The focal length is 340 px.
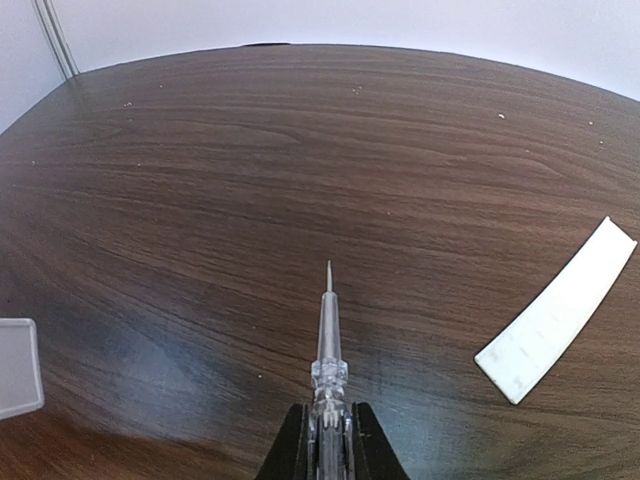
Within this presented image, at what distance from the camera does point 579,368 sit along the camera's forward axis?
0.405 feet

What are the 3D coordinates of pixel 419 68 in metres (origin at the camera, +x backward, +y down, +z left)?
(-0.339, -0.190, -0.106)

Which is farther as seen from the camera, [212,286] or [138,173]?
[138,173]

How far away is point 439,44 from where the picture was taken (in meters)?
0.386

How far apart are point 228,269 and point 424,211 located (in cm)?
11.7

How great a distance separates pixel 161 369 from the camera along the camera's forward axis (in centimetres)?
14.1

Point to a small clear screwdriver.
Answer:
(328, 340)

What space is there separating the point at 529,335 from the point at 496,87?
28.3 centimetres

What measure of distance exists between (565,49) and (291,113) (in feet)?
1.256

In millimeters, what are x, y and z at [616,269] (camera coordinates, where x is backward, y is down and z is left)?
(-153, 19, -177)

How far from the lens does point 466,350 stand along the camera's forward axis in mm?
138

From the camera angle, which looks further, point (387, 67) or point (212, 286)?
point (387, 67)

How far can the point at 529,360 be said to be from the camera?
12.9cm

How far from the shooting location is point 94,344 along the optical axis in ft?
0.490

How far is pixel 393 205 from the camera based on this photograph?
0.200 meters

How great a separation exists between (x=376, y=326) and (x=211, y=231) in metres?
0.112

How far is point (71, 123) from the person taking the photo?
0.348 m

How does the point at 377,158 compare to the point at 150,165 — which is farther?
the point at 150,165
